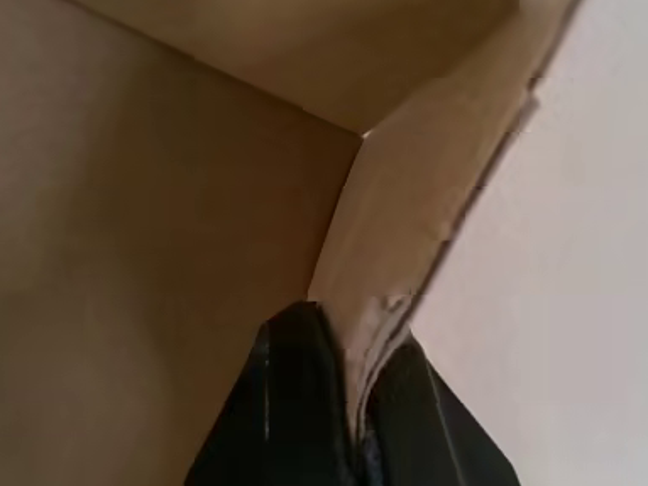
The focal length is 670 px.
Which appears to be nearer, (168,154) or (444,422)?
(444,422)

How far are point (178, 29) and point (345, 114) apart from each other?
3.1 centimetres

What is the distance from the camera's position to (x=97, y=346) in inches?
4.14

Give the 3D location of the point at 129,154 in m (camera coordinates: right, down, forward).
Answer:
(-0.032, -0.015, 0.109)

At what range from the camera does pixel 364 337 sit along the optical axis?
0.07 meters

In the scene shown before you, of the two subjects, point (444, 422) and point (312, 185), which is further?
point (312, 185)

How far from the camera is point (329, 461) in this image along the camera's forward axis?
0.201 feet

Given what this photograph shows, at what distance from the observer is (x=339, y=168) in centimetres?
11.9

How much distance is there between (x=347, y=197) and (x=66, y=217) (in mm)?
47

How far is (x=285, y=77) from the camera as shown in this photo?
11.1cm

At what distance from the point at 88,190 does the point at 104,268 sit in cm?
1.3

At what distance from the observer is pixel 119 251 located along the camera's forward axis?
0.11m

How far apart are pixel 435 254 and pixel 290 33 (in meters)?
0.05

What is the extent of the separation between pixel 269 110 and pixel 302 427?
0.07 metres

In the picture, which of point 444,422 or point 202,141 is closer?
point 444,422

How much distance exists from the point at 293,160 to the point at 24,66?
1.82 inches

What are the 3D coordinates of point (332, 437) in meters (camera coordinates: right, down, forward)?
(0.001, 0.019, 0.063)

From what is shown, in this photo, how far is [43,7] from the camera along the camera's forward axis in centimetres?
10.5

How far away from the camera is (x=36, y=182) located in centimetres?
10.6

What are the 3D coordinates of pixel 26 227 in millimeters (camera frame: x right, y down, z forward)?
(-48, -2, 105)

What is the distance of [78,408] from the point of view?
4.07 inches
